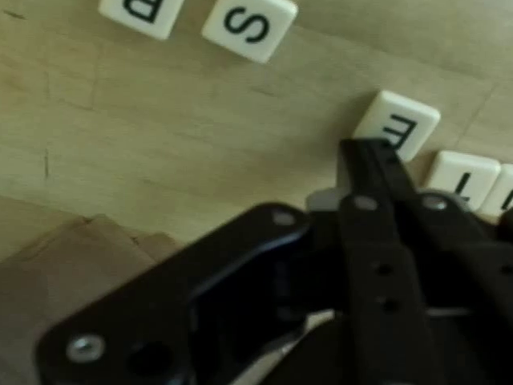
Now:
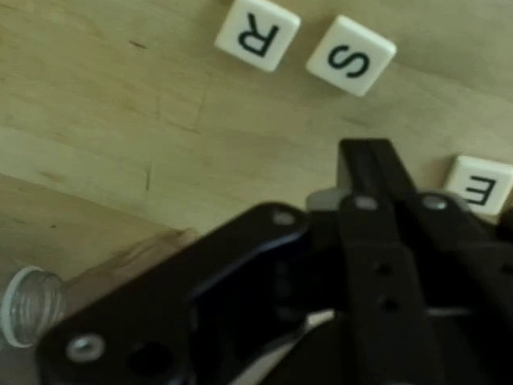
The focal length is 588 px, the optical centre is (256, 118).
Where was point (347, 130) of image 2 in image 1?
[255, 101]
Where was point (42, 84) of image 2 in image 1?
out of view
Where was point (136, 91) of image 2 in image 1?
[20, 67]
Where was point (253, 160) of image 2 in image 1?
[158, 139]
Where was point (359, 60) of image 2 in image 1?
[258, 23]
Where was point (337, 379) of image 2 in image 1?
on the gripper
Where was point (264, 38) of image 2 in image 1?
[152, 1]
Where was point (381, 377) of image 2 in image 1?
on the gripper
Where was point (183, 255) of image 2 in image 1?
on the gripper
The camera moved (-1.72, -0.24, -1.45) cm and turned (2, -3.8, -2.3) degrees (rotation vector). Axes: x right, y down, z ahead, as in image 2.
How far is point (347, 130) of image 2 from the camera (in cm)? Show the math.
Match in image 1: (255, 101)
Lens distortion: small
With the camera's turn undone = (255, 101) rotated by (-2, 3.8, 2.3) degrees = (294, 122)
Parallax in x = 294 - 347 = -53 px
Pixels from centre = 294 - 256 = 38 px
Depth = (focal length * move right - pixels from centre * move ahead) / parallax = (588 * (-1.72) - 38 * (-1.45)) / (-53) = (-1011.36 - (-55.1)) / (-53) = -956.26 / (-53) = 18.0 cm
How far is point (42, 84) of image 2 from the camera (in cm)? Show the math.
Match in image 1: out of view, so can't triangulate
Depth ≈ 19.0 cm
